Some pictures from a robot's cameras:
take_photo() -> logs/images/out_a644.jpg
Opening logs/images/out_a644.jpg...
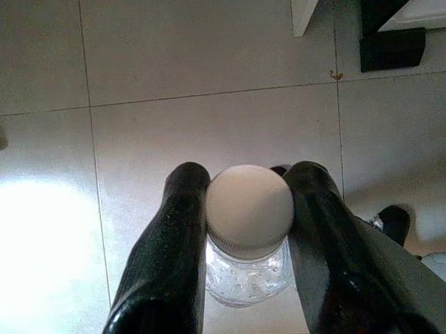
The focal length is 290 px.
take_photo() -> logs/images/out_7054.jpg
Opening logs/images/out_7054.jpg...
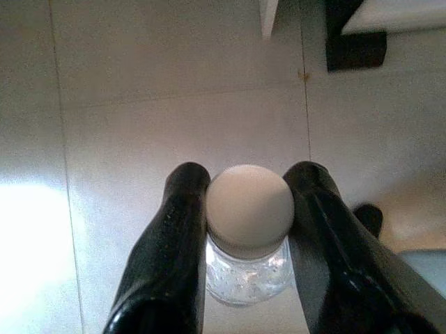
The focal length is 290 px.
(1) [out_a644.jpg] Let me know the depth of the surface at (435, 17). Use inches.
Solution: Approx. 20.9in.
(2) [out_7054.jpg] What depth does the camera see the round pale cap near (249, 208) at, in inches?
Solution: Approx. 3.2in.
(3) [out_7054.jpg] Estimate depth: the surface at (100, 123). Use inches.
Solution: Approx. 26.6in.
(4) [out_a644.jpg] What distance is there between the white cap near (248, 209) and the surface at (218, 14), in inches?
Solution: Approx. 25.8in.
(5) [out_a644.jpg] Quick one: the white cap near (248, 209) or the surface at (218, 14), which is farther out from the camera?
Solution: The surface at (218, 14).
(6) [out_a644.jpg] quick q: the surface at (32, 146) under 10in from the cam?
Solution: Nope.
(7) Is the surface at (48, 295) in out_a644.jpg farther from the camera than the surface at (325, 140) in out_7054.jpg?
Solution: Yep.
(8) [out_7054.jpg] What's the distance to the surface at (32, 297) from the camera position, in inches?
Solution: Approx. 28.5in.
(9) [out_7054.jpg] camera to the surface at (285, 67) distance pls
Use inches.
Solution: Approx. 24.8in.
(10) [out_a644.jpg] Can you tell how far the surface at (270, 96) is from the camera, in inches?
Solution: Approx. 25.0in.
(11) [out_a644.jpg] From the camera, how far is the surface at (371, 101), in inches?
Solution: Approx. 24.3in.
